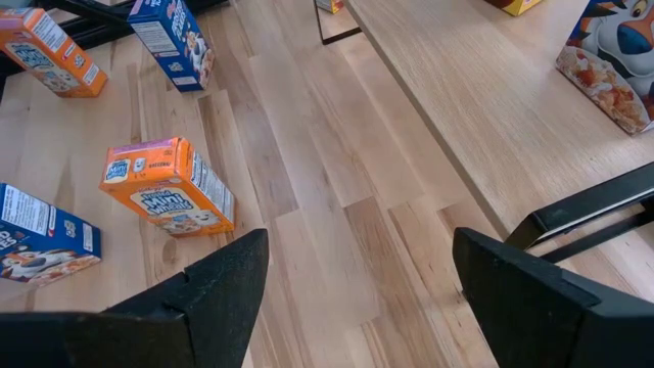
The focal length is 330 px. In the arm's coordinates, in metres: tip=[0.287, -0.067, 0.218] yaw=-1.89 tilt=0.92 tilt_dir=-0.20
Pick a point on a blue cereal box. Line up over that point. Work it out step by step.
Blue cereal box: at (48, 240)
Where the gripper would land: (382, 334)
Gap right in the picture ~ -0.312 m
Gap up in the picture ~ 0.076 m
Picture right, in the arm's axes = (cos(yaw), sin(yaw)) = (cos(-1.89), sin(-1.89)) = (-0.314, -0.949)
Picture up, in the arm's axes = (-sin(yaw), cos(yaw)) = (0.949, -0.314)
Move = gap right * picture right + gap up * picture up = -0.312 * (-0.314, -0.949) + 0.076 * (0.949, -0.314) = (0.170, 0.272) m
Goal = tip + move = (0.287, -0.067) + (0.170, 0.272) = (0.457, 0.205) m
Length of the move = sqrt(0.170**2 + 0.272**2) = 0.321 m
Lined up before moving (within 0.02 m)? 0.321 >= 0.02, so no
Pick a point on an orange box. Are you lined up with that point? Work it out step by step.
Orange box: at (159, 179)
Where the gripper would land: (382, 334)
Gap right in the picture ~ -0.174 m
Gap up in the picture ~ 0.105 m
Picture right, in the arm's axes = (cos(yaw), sin(yaw)) = (cos(-1.89), sin(-1.89)) = (-0.314, -0.949)
Picture up, in the arm's axes = (-sin(yaw), cos(yaw)) = (0.949, -0.314)
Move = gap right * picture right + gap up * picture up = -0.174 * (-0.314, -0.949) + 0.105 * (0.949, -0.314) = (0.154, 0.132) m
Goal = tip + move = (0.287, -0.067) + (0.154, 0.132) = (0.441, 0.065) m
Length of the move = sqrt(0.154**2 + 0.132**2) = 0.203 m
Lined up (within 0.02 m)? 0.203 >= 0.02, so no
